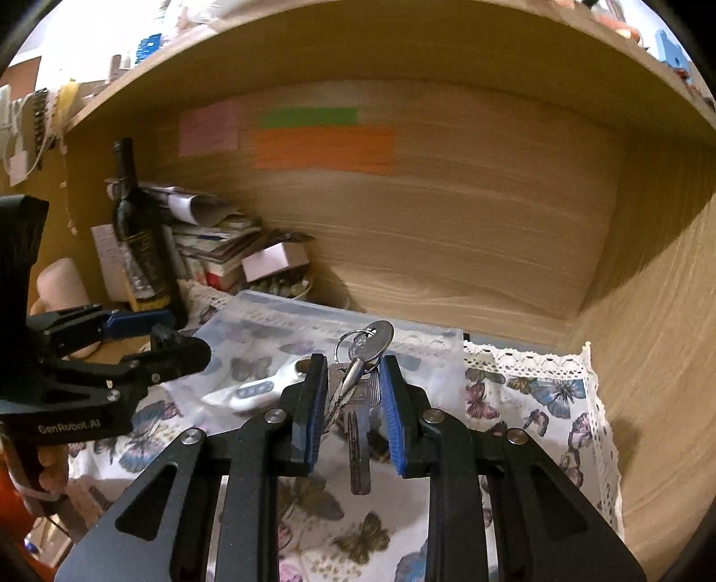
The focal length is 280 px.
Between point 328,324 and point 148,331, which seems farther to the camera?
point 328,324

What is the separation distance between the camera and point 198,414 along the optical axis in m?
0.240

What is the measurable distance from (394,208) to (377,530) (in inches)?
13.98

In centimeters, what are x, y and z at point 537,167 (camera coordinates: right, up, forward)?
(22.8, 15.8, 25.4)

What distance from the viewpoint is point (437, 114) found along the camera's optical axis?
265mm

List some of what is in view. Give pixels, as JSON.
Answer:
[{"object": "clear plastic box", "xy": [340, 322]}]

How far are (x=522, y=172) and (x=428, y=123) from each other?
130 mm

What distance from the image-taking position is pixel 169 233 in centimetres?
31.0

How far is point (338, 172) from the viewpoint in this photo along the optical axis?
1.123ft

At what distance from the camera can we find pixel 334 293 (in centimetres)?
43.7

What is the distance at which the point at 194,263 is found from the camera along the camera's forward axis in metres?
0.347

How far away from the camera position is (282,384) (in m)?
0.258

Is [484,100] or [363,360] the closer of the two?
[363,360]

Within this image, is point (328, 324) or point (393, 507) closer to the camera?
point (393, 507)

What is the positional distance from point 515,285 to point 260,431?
1.236ft

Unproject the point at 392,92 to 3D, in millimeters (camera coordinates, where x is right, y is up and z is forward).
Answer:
(50, 249, 266)

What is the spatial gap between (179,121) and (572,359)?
0.739 m

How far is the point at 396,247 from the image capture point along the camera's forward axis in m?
0.372
